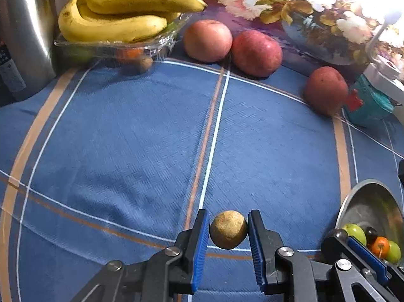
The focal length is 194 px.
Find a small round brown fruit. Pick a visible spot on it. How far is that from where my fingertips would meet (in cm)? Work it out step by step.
Where the fingertips would meet: pixel (225, 214), depth ≈ 13.1 cm
Small round brown fruit: pixel (228, 234), depth ≈ 11.3 cm
Ahead = object depth - fingertip depth = 11.3 - 13.1 = -1.8 cm
Right of the fingertips ≈ 0.2 cm
Down from the fingertips ≈ 0.8 cm
Straight-line distance = √(ahead² + right² + down²) = √((-1.8)² + 0.2² + 0.8²) = 2.0 cm
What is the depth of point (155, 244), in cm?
15.9
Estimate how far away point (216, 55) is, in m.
0.247
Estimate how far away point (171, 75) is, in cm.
23.6
